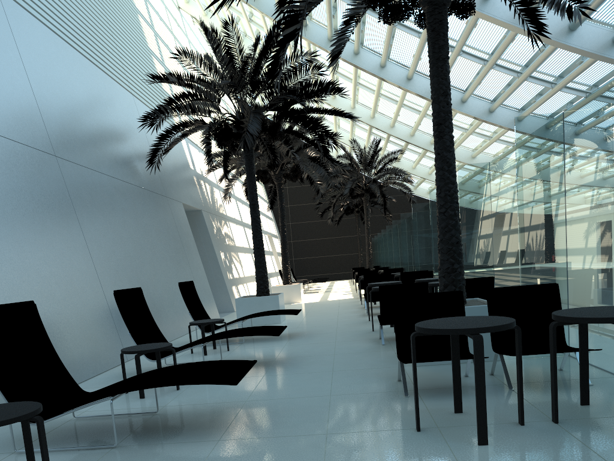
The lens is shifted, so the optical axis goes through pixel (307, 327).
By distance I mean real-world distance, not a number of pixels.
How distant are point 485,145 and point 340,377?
59.6 feet

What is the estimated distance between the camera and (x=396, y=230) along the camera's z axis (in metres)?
19.7

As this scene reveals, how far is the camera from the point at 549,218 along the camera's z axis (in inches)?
225

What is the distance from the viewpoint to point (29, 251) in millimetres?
6489

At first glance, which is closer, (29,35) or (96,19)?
(29,35)

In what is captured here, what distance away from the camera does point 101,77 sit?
1086 centimetres

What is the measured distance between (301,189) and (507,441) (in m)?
34.3

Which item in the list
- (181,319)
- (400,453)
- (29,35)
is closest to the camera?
(400,453)

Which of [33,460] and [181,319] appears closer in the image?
[33,460]

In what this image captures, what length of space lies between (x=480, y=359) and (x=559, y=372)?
231 centimetres

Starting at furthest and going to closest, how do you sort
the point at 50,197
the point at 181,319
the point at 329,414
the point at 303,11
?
the point at 181,319 > the point at 50,197 > the point at 303,11 > the point at 329,414

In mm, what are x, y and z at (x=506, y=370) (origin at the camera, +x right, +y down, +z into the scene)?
(1843, 390, 4834)

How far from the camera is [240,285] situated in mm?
18307

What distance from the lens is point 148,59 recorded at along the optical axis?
15117 mm

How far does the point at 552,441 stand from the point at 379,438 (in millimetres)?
1127

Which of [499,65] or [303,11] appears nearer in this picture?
[303,11]

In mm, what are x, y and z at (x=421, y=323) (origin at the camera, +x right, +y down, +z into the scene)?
(837, -34, 3830)

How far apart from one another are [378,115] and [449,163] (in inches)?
728

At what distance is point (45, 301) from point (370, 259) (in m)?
19.8

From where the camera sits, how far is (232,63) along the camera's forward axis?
10.9 metres

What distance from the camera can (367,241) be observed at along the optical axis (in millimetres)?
24976

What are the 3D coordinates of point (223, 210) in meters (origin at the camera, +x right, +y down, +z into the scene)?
(-3.09, -4.32, 19.33)

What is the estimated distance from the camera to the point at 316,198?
24.5m
